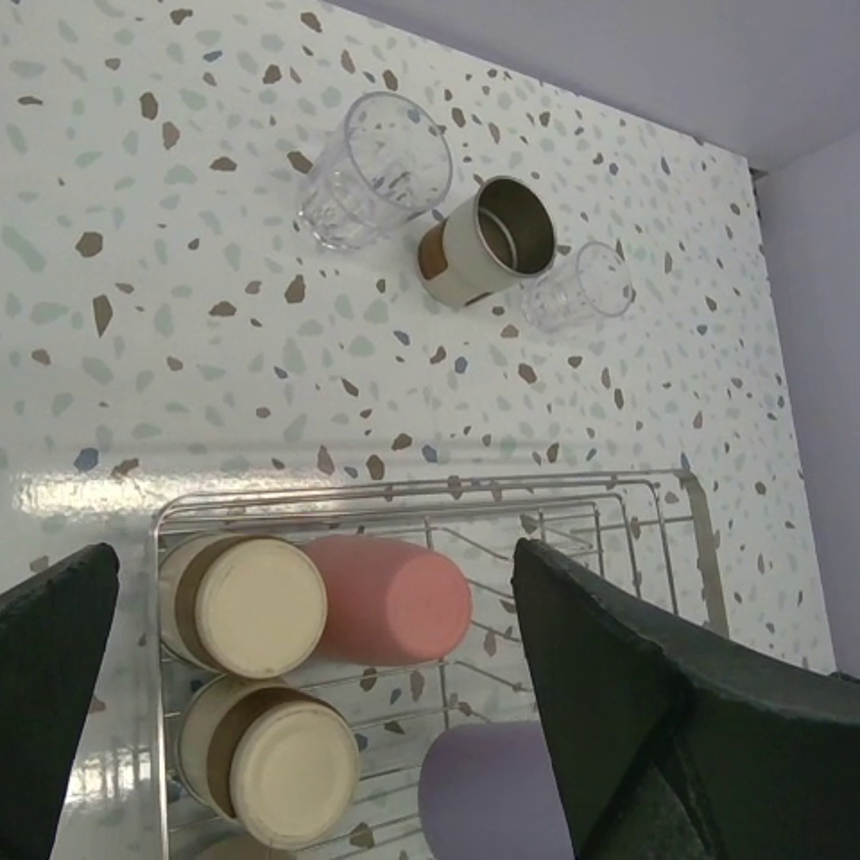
[request] Is the width of the tan cup near (506, 240) under 20 centimetres? Return a boolean.
[reply] true
[request] Starting at the rack near (636, 527) in the picture, would you move down or up to reach the tan cup near (506, 240)?
[reply] up
[request] Tell me the move, in the camera's own directions (left/right, up/down, forward/back), that brings the tan cup near (506, 240) to where the red-pink cup near (398, 595) is. Measure in centimetres. Use signs: + is right and down and forward.
[reply] [-9.8, +23.1, -21.4]
[request] What horizontal direction, left or right, takes the red-pink cup near (398, 595) to the rack near (636, 527) in this picture?
[reply] right
